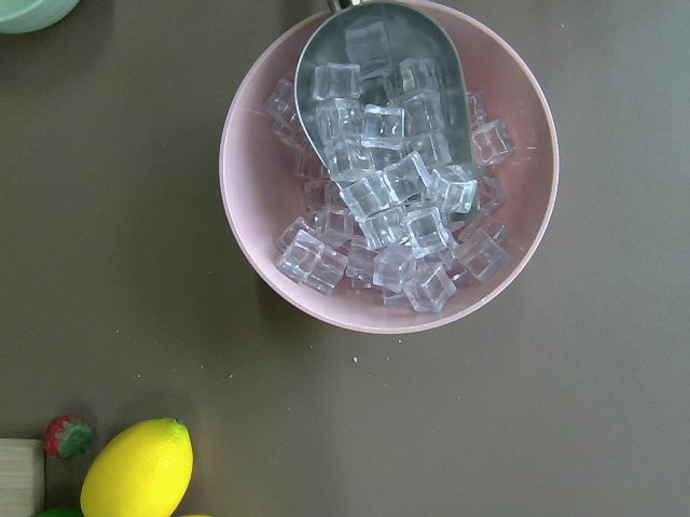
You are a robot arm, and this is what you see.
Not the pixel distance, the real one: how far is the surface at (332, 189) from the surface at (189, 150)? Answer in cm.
About 13.5 centimetres.
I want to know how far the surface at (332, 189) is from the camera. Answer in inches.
About 13.3 inches.
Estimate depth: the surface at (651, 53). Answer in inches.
About 15.1 inches.
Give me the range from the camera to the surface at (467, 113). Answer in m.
About 0.286 metres.
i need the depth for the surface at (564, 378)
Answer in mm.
About 382 millimetres.
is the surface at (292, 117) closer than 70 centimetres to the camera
Yes.
